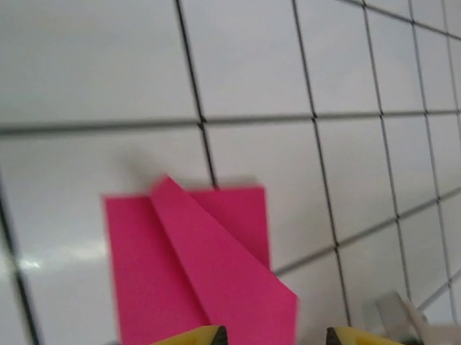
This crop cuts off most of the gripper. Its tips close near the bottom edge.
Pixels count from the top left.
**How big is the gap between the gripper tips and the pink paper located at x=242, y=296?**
approx 10.8 centimeters

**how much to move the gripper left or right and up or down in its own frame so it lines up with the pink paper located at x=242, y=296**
left by 1.8 centimeters, down by 5.9 centimeters

